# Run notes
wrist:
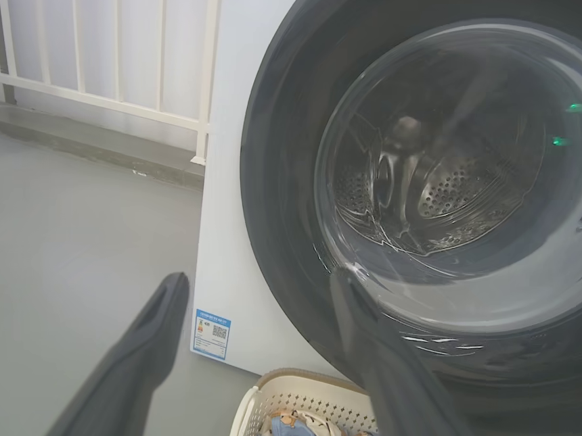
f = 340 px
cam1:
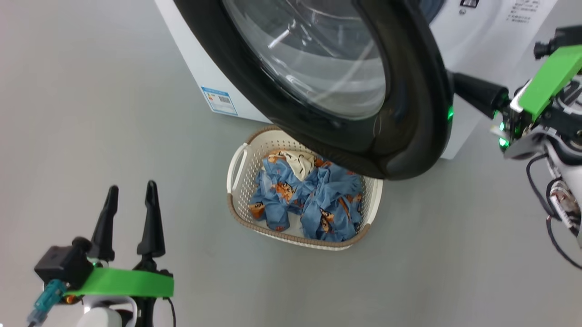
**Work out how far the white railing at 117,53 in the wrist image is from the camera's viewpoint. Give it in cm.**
The white railing at 117,53 in the wrist image lies at roughly 128.4 centimetres from the camera.

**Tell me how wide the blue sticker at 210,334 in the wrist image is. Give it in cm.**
The estimated width of the blue sticker at 210,334 in the wrist image is 6.9 centimetres.

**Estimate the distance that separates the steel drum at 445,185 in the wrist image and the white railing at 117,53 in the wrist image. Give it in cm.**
The direct distance between the steel drum at 445,185 in the wrist image and the white railing at 117,53 in the wrist image works out to 135.4 centimetres.

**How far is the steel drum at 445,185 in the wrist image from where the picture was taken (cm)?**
The camera is separated from the steel drum at 445,185 in the wrist image by 44.4 centimetres.

